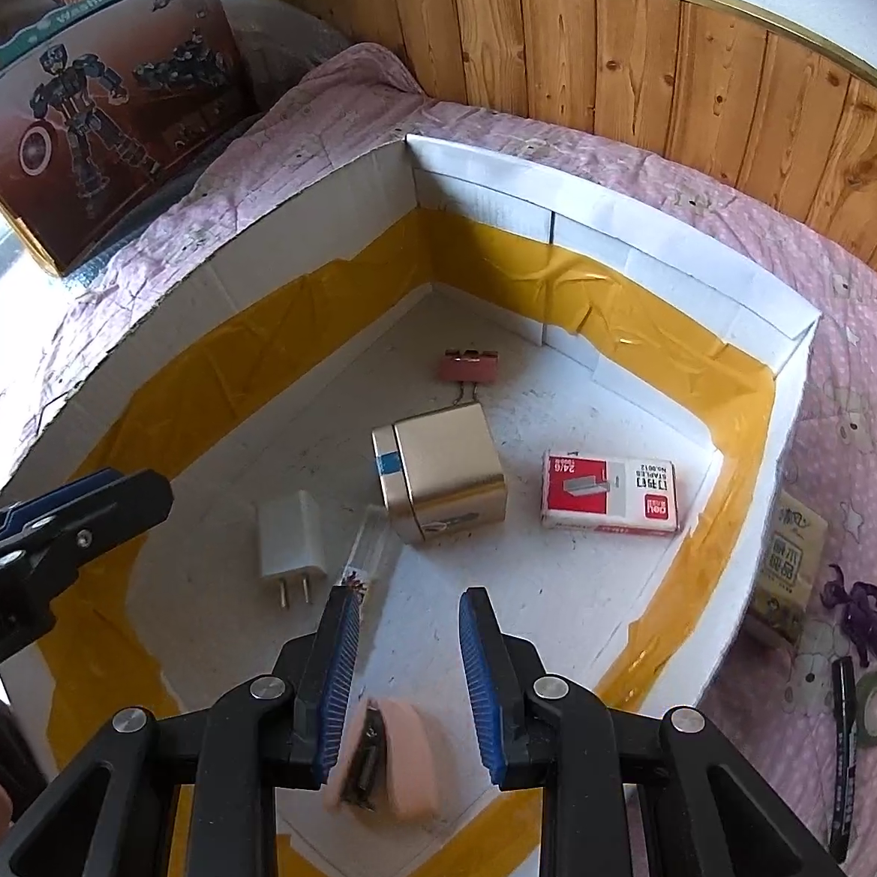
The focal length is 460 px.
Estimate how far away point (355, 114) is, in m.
0.459
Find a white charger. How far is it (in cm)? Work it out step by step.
Pixel: (290, 543)
Opposite edges: (257, 554), (323, 545)
Apparent size = √((323 − 257)² + (554 − 545)²) = 67 px
True size ≈ 3.3 cm
Depth = focal length × true size / apparent size = 460 × 3.3 / 67 = 22.7 cm
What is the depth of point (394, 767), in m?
0.163
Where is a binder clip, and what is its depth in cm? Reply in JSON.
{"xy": [467, 367], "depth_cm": 25.6}
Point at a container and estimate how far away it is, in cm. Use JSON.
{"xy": [482, 197], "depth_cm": 20.1}
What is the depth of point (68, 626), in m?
0.168
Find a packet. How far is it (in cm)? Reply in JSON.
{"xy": [788, 565], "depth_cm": 16.6}
